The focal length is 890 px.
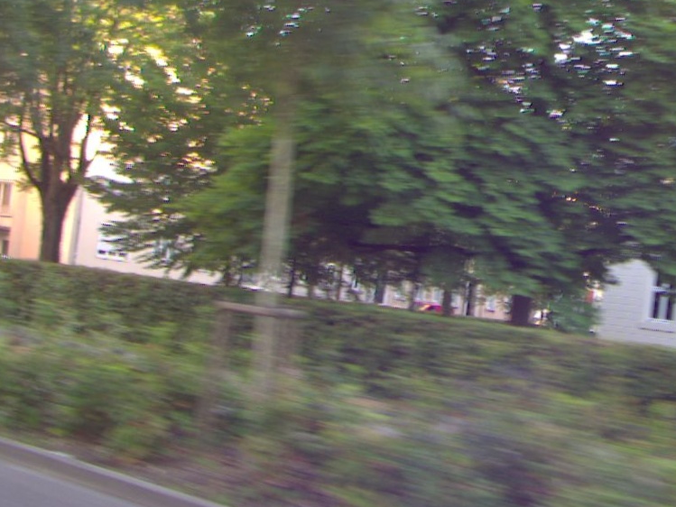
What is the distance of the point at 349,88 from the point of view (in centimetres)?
669

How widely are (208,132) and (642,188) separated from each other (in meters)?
11.6

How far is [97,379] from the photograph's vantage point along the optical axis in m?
7.92

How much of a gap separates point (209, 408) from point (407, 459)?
1810mm

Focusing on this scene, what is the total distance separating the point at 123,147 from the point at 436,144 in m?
9.87

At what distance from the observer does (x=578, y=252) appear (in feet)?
61.3

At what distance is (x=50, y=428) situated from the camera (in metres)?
8.48

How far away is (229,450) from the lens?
777 cm

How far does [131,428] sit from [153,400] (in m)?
0.28

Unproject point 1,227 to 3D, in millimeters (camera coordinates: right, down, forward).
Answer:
(-17106, -1136, 51274)

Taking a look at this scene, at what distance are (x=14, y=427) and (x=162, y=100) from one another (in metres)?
15.5

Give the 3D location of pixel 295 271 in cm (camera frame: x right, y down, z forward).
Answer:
(-125, 60, 2949)

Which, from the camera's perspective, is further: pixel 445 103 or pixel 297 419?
pixel 445 103

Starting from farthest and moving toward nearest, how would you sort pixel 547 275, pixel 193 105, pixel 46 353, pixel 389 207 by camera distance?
pixel 193 105, pixel 547 275, pixel 389 207, pixel 46 353

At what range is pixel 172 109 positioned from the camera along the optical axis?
22.4m

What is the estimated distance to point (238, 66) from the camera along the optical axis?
8.17 m

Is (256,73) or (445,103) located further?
(256,73)

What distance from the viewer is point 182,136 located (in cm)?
2297

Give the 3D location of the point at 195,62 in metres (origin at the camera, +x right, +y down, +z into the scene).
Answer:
(-1.14, -1.53, 8.03)

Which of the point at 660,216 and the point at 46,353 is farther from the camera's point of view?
the point at 660,216

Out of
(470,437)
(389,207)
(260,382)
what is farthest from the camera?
(389,207)

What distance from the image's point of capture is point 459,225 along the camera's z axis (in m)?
14.3

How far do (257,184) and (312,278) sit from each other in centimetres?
1435
